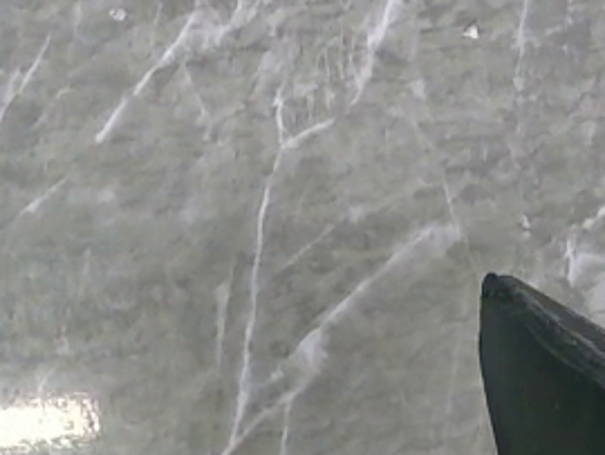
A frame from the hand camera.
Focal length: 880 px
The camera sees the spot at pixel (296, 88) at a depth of 41.4 cm.
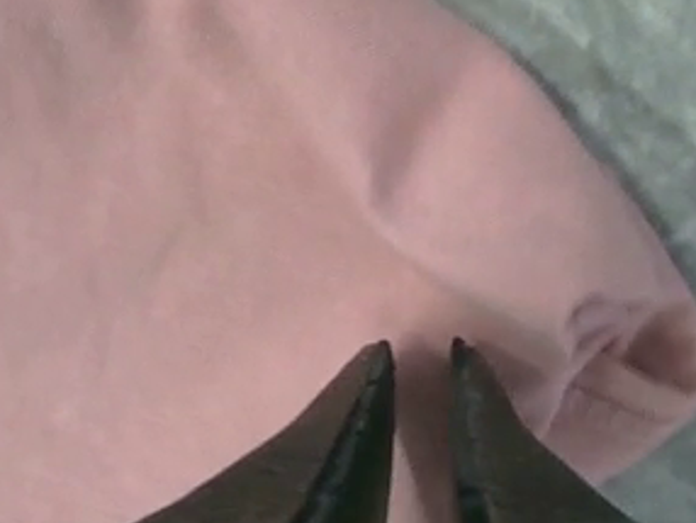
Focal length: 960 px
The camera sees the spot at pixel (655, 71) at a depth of 15.8 cm.
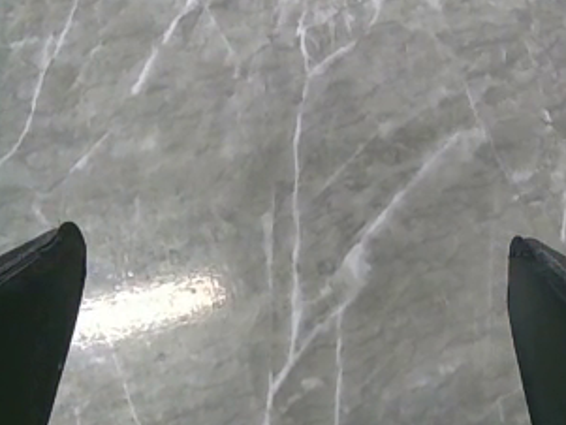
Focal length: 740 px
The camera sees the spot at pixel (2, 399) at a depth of 11.8 cm.
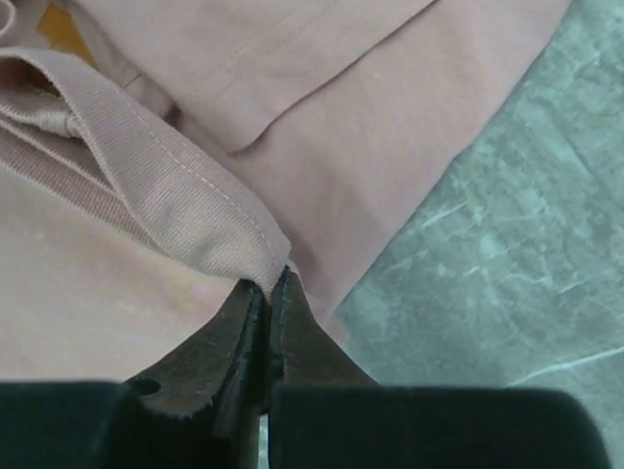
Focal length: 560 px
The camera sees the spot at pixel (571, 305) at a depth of 21.5 cm.
